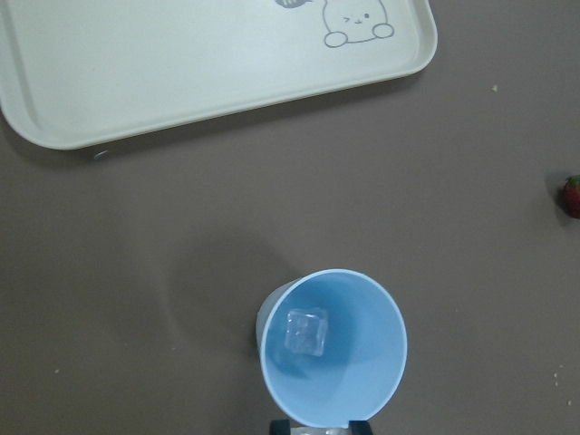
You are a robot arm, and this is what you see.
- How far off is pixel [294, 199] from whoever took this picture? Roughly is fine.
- about 30cm
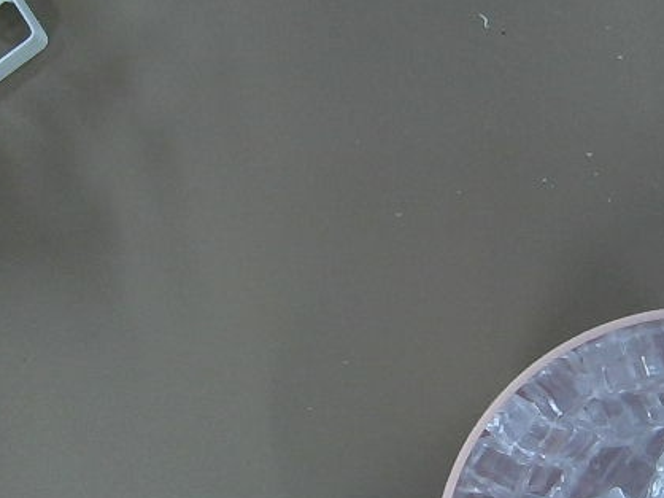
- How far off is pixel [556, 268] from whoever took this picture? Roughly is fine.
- about 37cm
